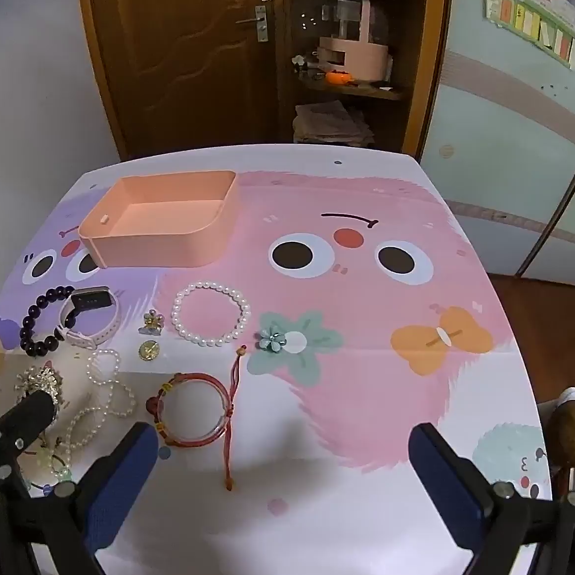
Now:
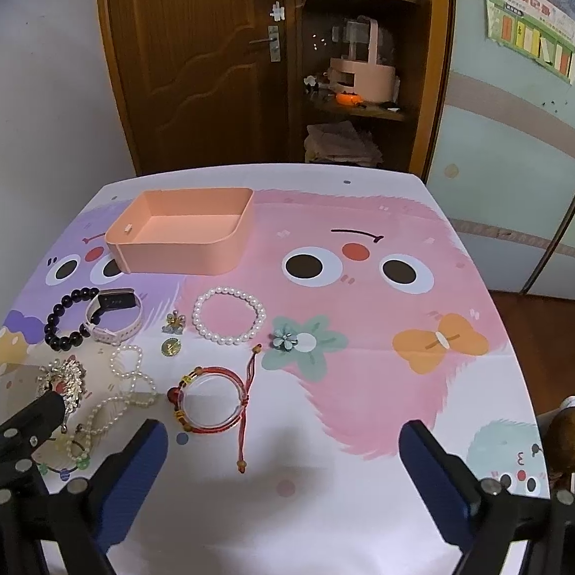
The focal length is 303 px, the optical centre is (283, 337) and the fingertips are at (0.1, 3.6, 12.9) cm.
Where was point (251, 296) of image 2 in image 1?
[235, 291]
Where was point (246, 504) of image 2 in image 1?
[236, 521]
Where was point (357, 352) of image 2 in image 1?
[352, 353]
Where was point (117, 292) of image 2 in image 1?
[91, 291]
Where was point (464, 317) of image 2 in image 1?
[466, 311]
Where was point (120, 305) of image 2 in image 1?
[95, 305]
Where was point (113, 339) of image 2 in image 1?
[89, 343]
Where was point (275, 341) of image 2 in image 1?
[262, 342]
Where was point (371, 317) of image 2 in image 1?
[367, 312]
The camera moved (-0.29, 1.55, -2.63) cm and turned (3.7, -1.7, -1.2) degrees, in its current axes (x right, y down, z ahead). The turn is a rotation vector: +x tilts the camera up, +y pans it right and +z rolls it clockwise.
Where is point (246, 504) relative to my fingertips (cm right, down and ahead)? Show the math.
In image 1: (236, 521)
Lens distortion: too large to triangulate
Estimated depth: about 19.4 cm
Right of the camera: about -2.6 cm
Down from the camera: about 12.0 cm
From the fingertips = (right, down, depth) - fingertips = (-2.6, 12.0, 19.4) - (0.1, 3.6, 12.9) = (-2.7, 8.4, 6.5) cm
Is that point where the fingertips would close? no
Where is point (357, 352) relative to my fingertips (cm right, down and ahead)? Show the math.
In image 1: (352, 353)
Lens distortion: small
Without the rotation = (352, 353) rotated by (-3.7, 1.7, 1.2) degrees = (361, 374)
Parallax in y = 374 - 352 = 22 px
Pixels from centre = 374 - 337 = 37 px
Depth = (focal length * move down - pixels from centre * move ahead) / parallax = (303 * 1.55 - 37 * (-2.63)) / 22 = (469.65 - (-97.31)) / 22 = 566.96 / 22 = 25.8 cm
Right of the camera: about 6.4 cm
Down from the camera: about 1.4 cm
From the fingertips = (right, down, depth) - fingertips = (6.4, 1.4, 25.8) - (0.1, 3.6, 12.9) = (6.3, -2.2, 12.9) cm
Is that point where the fingertips would close? no
